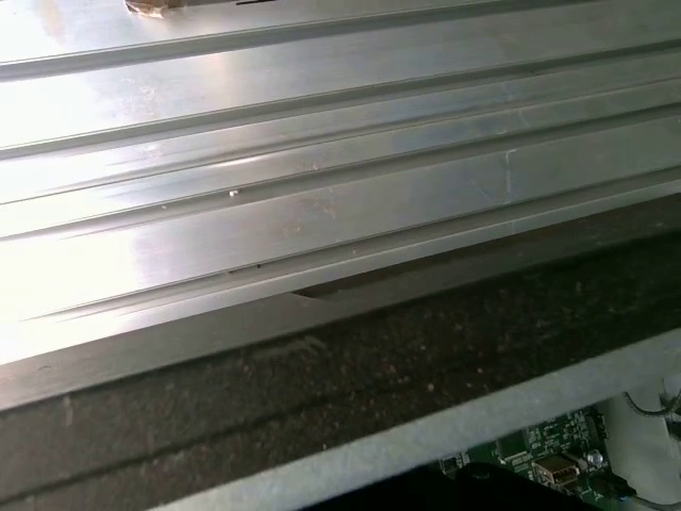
Can you tell how far pixel (451, 350) is from the camera? Reply in plain English.
As far as I can tell, pixel (451, 350) is 4.6 centimeters from the camera.
Can you tell how far pixel (631, 437) is from the camera? Reply in plain English.
As far as I can tell, pixel (631, 437) is 23.6 centimeters from the camera.
Can you tell how far pixel (42, 153) is from the camera? Reply in plain English.
As far as I can tell, pixel (42, 153) is 19.9 centimeters from the camera.
Can you tell how far pixel (292, 219) is from the camera? Reply in plain English.
As far as I can tell, pixel (292, 219) is 22.3 centimeters from the camera.
Can you tell how far pixel (284, 182) is from the camera? Reply in plain English.
As far as I can tell, pixel (284, 182) is 22.2 centimeters from the camera.
Can you tell how far pixel (312, 119) is from the camera? Reply in plain English.
As far as I can tell, pixel (312, 119) is 22.4 centimeters from the camera.
What's the z-distance of pixel (371, 413) from the camera? Reply in plain English.
From the viewpoint of this photo, pixel (371, 413) is 4.6 centimeters away.
